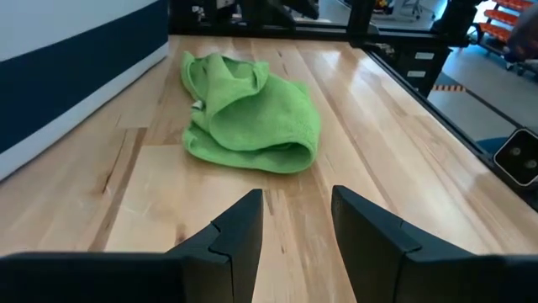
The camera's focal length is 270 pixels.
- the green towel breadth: 139 mm
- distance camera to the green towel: 265 mm
